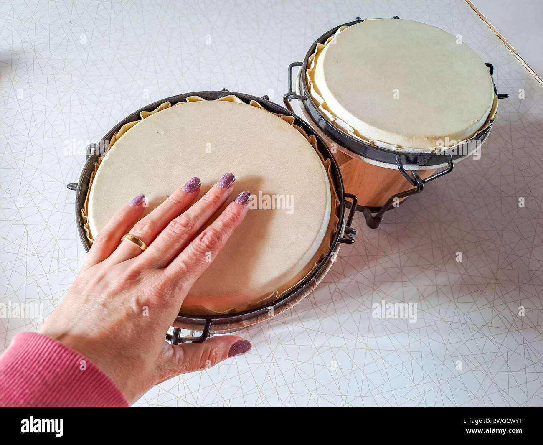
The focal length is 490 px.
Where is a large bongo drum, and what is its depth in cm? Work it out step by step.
Pixel: (260, 166)
Edge pixels: (116, 125), (331, 264)
Span in pixels = √((331 - 116)² + (264 - 125)²) = 256 px
Physical span ≈ 19.3 cm
Distance from the camera = focal length · physical span / span in pixels = 490 · 19.3 / 256 = 36.9 cm
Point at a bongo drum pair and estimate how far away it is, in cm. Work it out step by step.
Pixel: (299, 159)
Edge pixels: (87, 247), (491, 68)
Span in pixels = √((491 - 87)² + (247 - 68)²) = 442 px
Physical span ≈ 35.4 cm
Distance from the camera = focal length · physical span / span in pixels = 490 · 35.4 / 442 = 39.2 cm
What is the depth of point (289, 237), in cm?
35.1
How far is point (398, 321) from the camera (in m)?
0.486
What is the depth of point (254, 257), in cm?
34.4
